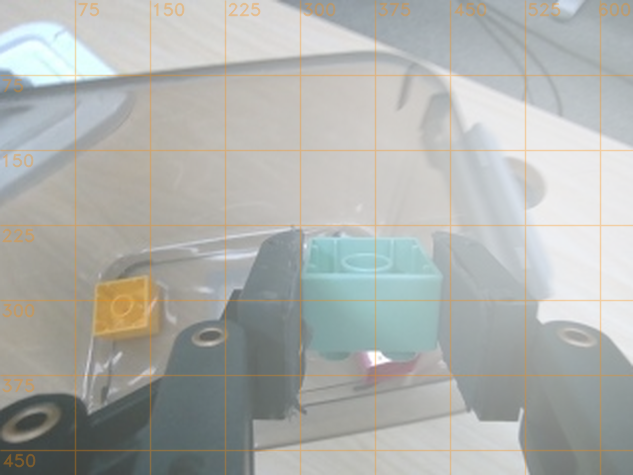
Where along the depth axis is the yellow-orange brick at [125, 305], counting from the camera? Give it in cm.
26.4 centimeters
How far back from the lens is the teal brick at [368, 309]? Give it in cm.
8.9 centimeters
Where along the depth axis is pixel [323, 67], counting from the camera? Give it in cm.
20.3 centimeters
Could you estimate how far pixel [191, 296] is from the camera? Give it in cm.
28.6 centimeters
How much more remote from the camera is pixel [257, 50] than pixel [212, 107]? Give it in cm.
18.5 centimeters
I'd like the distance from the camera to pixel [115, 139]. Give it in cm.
23.0 centimeters
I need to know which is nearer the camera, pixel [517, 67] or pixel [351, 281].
pixel [351, 281]
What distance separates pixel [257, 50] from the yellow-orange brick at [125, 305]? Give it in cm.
26.5 centimeters
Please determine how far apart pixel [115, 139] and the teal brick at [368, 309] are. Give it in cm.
19.5 centimeters
